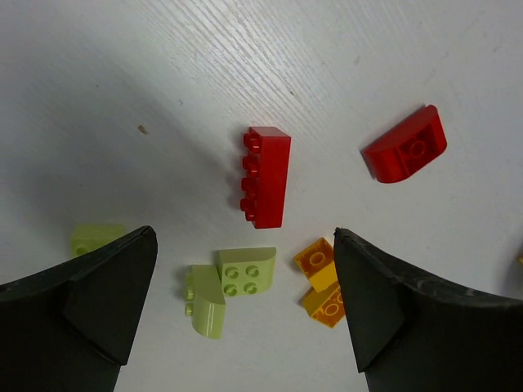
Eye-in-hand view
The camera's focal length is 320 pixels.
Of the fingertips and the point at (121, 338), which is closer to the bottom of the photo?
The point at (121, 338)
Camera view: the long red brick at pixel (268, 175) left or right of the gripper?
Right
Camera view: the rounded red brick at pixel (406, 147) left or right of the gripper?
Right
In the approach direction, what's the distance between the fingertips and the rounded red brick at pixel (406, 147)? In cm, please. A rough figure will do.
10 centimetres
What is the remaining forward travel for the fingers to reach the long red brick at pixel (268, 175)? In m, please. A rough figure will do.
0.06 metres
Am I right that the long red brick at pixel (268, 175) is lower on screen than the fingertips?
No
